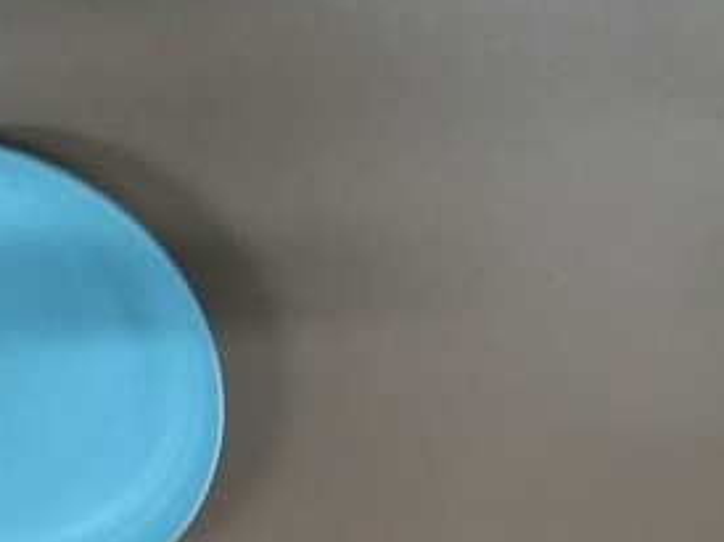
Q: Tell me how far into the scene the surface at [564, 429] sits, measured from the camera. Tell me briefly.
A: Looks like 40.8 cm.
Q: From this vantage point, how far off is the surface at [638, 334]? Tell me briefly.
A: It's roughly 39.4 cm from the lens.
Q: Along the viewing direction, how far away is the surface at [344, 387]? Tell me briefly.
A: Roughly 39.8 cm.
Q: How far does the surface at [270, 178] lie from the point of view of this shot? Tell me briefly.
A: Roughly 36.6 cm.
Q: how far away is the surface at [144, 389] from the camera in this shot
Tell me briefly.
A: About 39.1 cm.
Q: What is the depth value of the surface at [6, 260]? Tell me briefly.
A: Roughly 36.9 cm from the viewpoint.
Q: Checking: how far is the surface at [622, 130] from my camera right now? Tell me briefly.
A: Its depth is about 36.5 cm.
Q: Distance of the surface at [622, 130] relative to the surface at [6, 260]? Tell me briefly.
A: My estimate is 22.5 cm.
